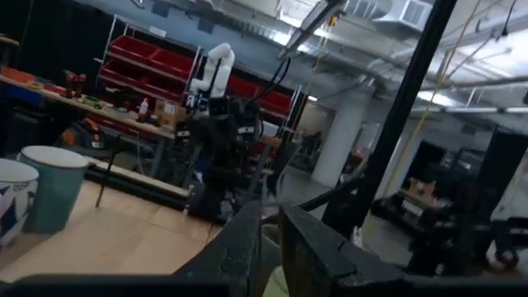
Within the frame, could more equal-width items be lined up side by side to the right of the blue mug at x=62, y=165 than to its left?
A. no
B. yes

B.

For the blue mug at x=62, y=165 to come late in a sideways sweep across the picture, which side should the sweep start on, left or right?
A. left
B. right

B.

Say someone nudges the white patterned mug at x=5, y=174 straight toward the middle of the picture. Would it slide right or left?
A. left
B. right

B.

